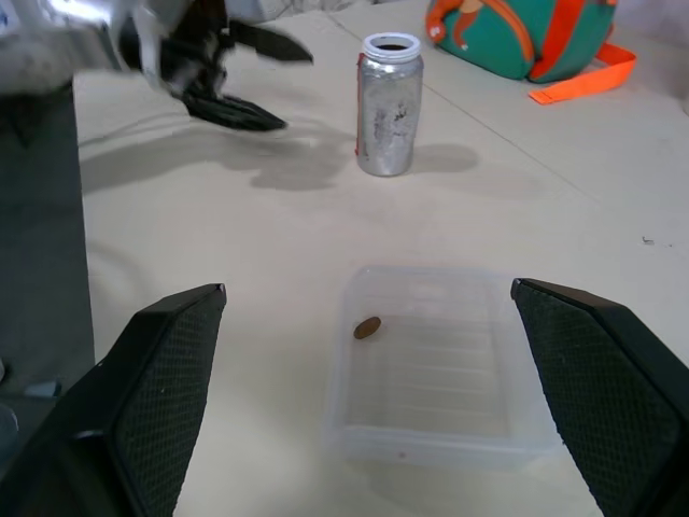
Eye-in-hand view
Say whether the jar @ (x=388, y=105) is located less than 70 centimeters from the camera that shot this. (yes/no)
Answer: yes
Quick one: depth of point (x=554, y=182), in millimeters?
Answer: 358
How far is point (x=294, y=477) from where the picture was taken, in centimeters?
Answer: 20.3
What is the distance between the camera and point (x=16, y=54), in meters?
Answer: 0.285
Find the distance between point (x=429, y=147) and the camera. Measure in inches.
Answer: 15.9
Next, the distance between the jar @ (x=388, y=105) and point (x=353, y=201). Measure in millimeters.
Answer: 81
